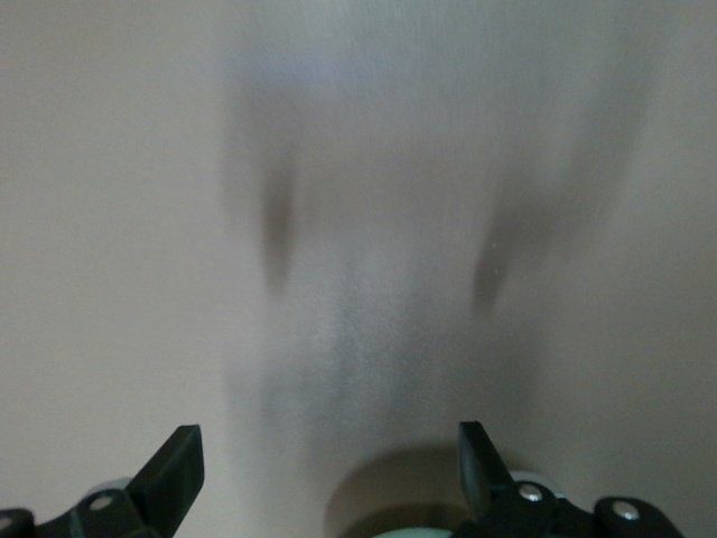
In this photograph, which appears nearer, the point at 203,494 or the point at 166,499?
the point at 166,499

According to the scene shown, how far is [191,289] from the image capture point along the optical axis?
205mm

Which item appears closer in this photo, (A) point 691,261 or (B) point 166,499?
(B) point 166,499

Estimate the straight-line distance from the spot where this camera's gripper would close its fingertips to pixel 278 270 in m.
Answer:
0.073

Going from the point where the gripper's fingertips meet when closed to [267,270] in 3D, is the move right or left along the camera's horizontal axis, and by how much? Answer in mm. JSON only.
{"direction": "left", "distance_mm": 32}

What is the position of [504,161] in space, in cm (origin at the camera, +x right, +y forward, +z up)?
(5.7, 17.2, 4.3)

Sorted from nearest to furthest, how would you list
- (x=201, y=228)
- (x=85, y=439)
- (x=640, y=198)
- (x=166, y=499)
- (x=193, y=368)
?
(x=166, y=499) < (x=640, y=198) < (x=201, y=228) < (x=193, y=368) < (x=85, y=439)

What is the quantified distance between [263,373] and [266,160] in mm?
104

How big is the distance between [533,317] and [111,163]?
19.9cm

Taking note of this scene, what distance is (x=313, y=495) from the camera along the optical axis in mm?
237

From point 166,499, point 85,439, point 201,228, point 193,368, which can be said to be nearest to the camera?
point 166,499

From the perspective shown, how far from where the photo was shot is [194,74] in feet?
0.570

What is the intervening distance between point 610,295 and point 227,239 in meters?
0.169

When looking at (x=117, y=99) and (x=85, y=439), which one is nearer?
(x=117, y=99)

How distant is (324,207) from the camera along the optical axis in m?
0.186

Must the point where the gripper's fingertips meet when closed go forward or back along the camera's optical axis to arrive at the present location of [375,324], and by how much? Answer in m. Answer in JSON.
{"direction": "forward", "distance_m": 0.037}

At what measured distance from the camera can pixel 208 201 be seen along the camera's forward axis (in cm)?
19.0

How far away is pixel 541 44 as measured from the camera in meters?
0.158

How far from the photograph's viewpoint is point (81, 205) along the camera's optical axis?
0.197m

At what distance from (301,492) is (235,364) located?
0.084 metres

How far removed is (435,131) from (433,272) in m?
0.059

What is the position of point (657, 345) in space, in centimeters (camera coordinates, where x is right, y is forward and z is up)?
(13.1, 19.0, -3.3)

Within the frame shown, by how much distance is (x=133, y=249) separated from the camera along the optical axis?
20.2 centimetres

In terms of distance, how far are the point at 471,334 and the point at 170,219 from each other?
0.146 metres

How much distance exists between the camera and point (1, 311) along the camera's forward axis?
8.68 inches

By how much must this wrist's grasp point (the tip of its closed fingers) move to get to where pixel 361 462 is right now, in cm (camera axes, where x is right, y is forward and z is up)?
(1.1, 6.3, -4.1)

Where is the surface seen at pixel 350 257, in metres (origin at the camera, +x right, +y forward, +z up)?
(-0.005, 0.191, 0.006)
